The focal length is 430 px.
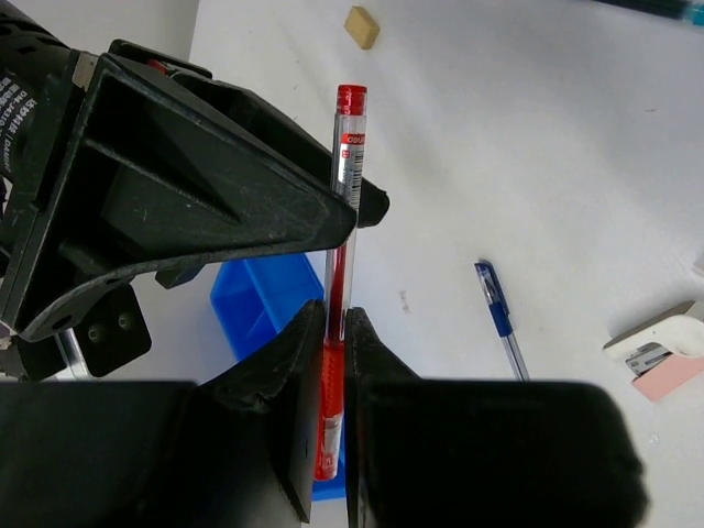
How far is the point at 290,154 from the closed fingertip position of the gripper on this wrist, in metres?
0.066

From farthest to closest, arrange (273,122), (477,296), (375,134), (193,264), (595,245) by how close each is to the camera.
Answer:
1. (375,134)
2. (477,296)
3. (595,245)
4. (273,122)
5. (193,264)

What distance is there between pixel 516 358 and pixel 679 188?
17.7cm

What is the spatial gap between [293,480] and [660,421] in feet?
0.993

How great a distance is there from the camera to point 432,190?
38.9 centimetres

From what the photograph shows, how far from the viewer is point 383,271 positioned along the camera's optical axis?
47.4cm

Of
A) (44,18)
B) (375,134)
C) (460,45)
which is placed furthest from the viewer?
(44,18)

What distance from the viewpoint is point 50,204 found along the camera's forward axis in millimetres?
126

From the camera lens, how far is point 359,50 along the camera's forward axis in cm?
41.3

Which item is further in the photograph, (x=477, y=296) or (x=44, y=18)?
(x=44, y=18)

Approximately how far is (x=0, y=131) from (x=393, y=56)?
31.6 centimetres

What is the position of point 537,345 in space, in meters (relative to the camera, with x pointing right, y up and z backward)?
(0.149, -0.063, -0.346)

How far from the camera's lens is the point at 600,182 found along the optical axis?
27.7cm

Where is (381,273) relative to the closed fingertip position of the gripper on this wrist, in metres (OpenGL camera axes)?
(0.038, 0.011, -0.329)

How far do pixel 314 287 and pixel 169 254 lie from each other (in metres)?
0.445

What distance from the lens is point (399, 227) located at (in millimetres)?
435

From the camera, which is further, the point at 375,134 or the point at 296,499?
the point at 375,134

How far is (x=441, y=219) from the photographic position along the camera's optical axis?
0.389 metres

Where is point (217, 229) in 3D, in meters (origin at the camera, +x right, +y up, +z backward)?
(-0.040, 0.011, -0.128)

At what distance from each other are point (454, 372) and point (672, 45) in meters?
0.306

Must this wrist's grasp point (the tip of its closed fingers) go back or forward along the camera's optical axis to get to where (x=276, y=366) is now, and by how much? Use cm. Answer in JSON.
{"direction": "back", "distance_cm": 5.9}

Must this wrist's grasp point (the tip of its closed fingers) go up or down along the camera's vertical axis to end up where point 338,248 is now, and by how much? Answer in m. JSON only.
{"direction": "up", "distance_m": 0.023}

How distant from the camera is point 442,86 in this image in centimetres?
35.1

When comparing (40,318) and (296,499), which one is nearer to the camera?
(296,499)

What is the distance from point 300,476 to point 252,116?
13.1cm

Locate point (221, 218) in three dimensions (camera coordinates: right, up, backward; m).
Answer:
(-0.038, 0.015, -0.126)

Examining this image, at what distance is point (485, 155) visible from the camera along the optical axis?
0.338m
